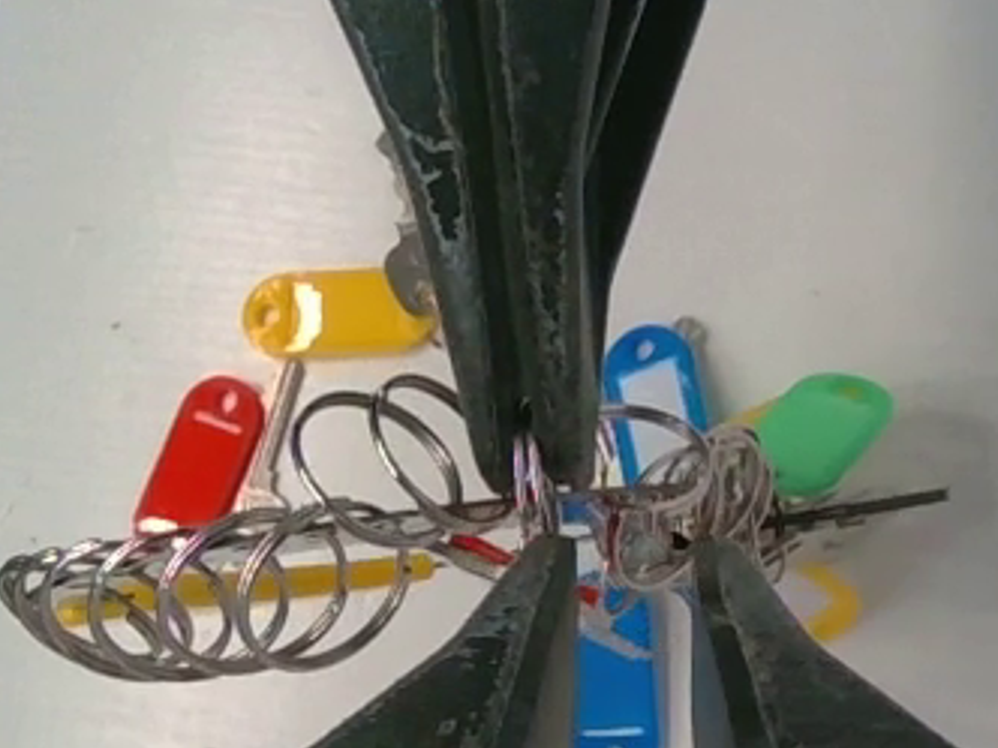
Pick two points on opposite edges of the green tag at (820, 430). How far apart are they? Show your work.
True size ≈ 2.2 cm
Edge pixels: (784, 394), (852, 462)
Apparent size = √((852 - 784)² + (462 - 394)²) = 96 px
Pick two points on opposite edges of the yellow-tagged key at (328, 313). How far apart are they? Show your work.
True size ≈ 4.1 cm
Edge pixels: (244, 318), (403, 310)
Apparent size = √((403 - 244)² + (318 - 310)²) = 159 px
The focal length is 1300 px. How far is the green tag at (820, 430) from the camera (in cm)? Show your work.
Depth = focal length · true size / apparent size = 1300 · 2.2 / 96 = 29.8 cm
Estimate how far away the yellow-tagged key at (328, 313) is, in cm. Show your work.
Depth = focal length · true size / apparent size = 1300 · 4.1 / 159 = 33.5 cm
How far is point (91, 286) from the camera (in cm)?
33.5
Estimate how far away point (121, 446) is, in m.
0.327
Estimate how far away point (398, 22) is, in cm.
13.3
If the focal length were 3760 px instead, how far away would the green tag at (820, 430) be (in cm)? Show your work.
Depth = focal length · true size / apparent size = 3760 · 2.2 / 96 = 86.2 cm
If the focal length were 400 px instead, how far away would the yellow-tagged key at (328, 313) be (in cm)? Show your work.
Depth = focal length · true size / apparent size = 400 · 4.1 / 159 = 10.3 cm
